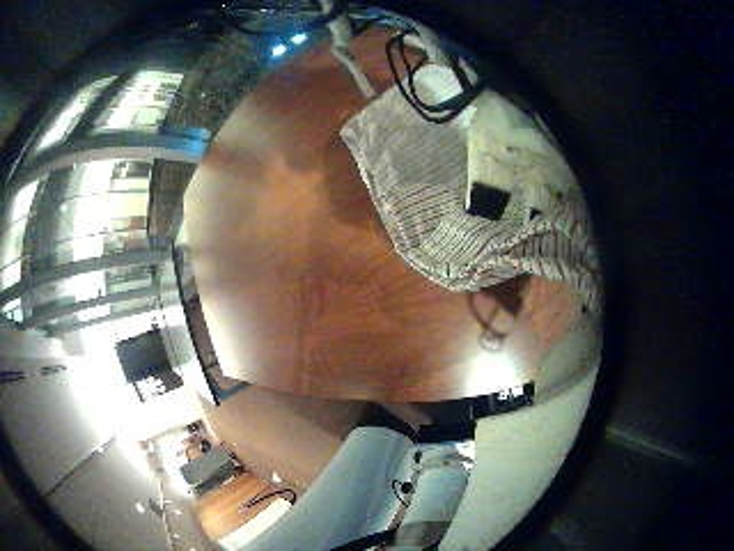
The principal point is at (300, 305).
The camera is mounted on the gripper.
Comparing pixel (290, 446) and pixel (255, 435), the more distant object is pixel (255, 435).
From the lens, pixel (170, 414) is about 477 cm away.
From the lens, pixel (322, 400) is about 124 cm away.
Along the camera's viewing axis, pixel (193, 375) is 83 cm out.
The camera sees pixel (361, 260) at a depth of 17 cm.
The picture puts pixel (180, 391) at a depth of 506 cm.
